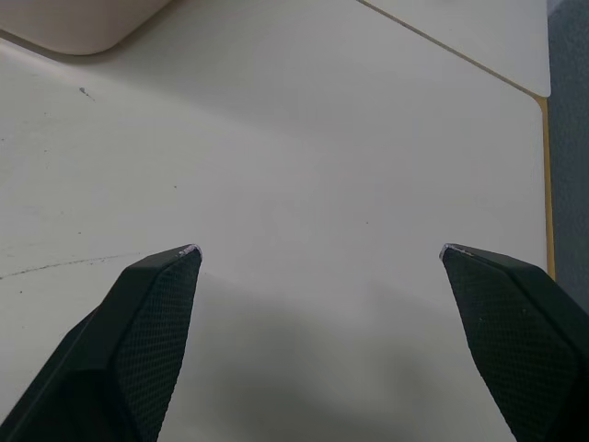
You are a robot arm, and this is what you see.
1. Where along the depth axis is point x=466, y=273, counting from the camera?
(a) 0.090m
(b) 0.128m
a
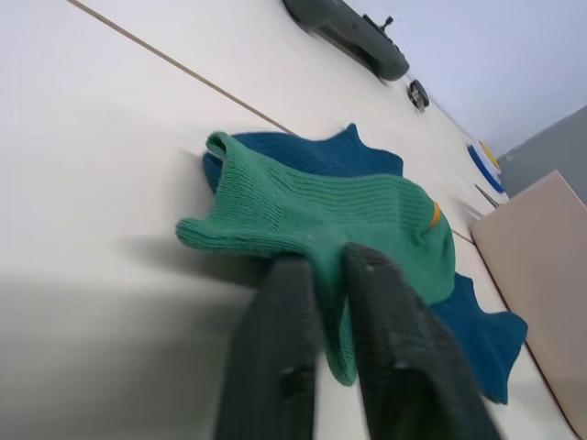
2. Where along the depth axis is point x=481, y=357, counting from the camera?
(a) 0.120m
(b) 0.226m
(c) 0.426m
b
